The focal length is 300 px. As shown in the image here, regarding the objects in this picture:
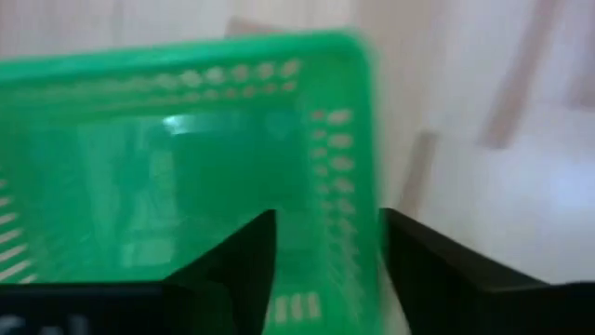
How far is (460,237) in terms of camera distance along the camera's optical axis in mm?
149

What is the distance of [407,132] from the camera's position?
0.445ft

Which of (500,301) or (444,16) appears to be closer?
(500,301)

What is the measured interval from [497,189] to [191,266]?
14.4 cm

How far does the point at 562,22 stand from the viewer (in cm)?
13.0

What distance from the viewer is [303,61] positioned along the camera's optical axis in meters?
0.13

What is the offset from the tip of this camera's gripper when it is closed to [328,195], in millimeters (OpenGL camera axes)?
(3, 7, -31)

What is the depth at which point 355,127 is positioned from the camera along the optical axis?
0.13 meters

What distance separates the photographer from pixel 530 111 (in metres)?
0.14

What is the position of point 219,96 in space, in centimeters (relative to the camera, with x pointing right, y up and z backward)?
(-3.4, 3.2, -12.9)

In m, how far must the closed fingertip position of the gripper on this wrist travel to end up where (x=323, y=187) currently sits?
0.03

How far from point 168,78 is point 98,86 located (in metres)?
0.03

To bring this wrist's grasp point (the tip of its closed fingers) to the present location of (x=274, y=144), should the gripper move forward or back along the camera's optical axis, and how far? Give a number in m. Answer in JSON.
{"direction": "forward", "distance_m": 0.025}

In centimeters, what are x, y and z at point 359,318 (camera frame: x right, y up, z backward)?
(3.1, -7.6, -15.5)

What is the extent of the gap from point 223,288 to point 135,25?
0.374ft

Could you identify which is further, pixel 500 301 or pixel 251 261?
pixel 251 261

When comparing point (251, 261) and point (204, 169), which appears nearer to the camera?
point (251, 261)

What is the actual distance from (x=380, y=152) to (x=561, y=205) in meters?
0.10

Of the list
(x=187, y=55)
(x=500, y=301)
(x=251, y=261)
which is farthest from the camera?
(x=187, y=55)

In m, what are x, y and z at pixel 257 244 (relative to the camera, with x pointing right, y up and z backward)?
(-0.011, -0.019, -0.078)

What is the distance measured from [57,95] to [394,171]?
150mm

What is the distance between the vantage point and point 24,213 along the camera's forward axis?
13.4cm

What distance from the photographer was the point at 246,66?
0.13 metres

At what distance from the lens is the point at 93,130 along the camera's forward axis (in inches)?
5.06

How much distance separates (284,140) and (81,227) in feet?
0.34

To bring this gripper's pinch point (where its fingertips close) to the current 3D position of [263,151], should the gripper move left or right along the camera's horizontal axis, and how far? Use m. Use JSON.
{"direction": "left", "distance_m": 0.026}

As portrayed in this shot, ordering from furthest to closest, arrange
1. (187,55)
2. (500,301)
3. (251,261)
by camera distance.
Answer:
(187,55) → (251,261) → (500,301)
